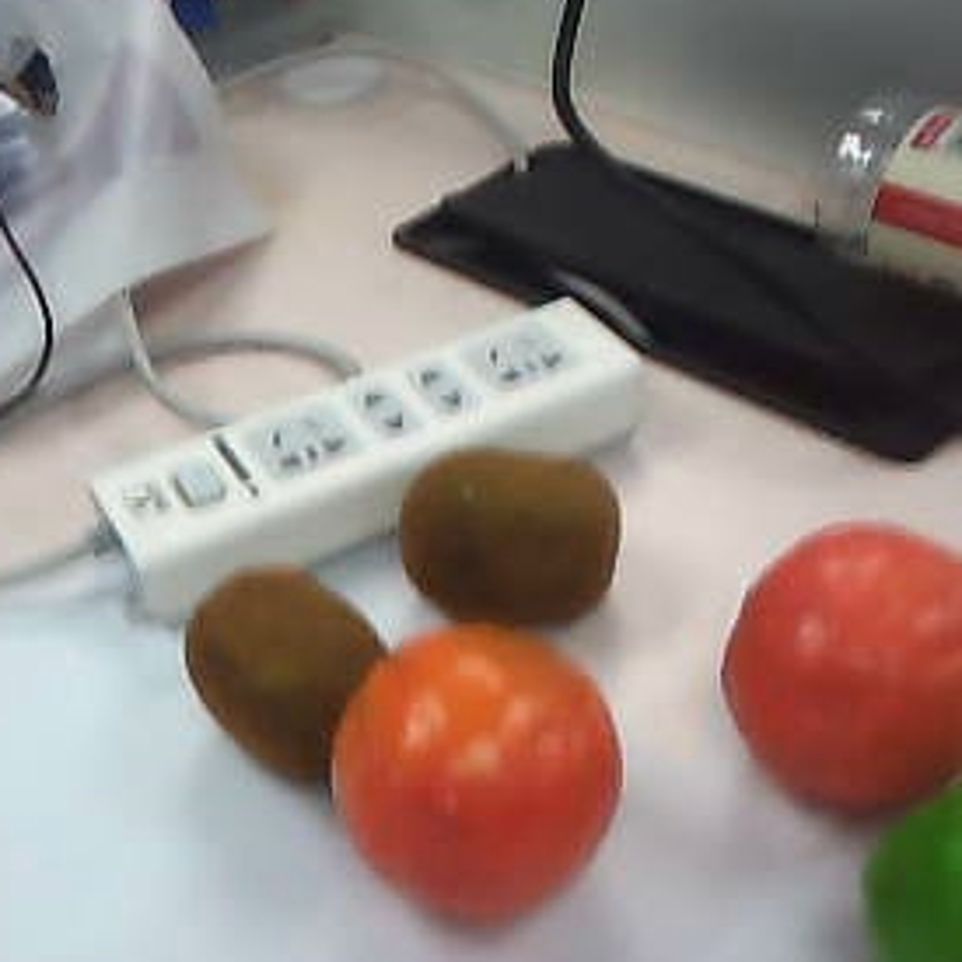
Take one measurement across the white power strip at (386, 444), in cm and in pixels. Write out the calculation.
Real size ~ 19.5 cm
Endpoints: (123, 551), (629, 347)
Apparent size = sqrt((629 - 123)**2 + (551 - 347)**2) = 546 px
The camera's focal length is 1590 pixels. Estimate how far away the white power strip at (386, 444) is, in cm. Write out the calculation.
Depth = focal length * real size / apparent size = 1590 * 19.5 / 546 = 56.8 cm
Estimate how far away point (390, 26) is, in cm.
86.9
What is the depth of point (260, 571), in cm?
47.8
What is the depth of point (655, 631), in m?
0.514
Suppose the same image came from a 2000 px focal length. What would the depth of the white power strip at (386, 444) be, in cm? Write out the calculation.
Depth = focal length * real size / apparent size = 2000 * 19.5 / 546 = 71.4 cm
